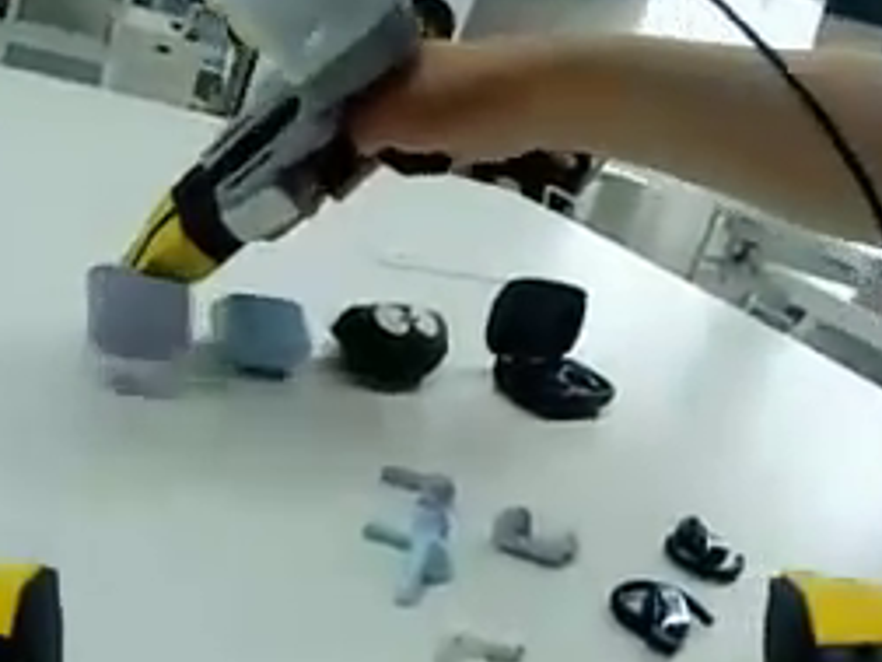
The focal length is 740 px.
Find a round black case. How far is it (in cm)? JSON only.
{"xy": [386, 348], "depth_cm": 40.6}
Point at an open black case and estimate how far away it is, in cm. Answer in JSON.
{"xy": [551, 341], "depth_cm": 49.1}
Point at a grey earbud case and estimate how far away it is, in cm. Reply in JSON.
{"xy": [131, 313], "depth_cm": 32.7}
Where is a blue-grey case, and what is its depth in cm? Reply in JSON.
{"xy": [260, 334], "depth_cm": 36.9}
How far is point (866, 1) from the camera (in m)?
4.25
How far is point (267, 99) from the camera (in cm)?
35.3
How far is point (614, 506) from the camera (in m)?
0.35
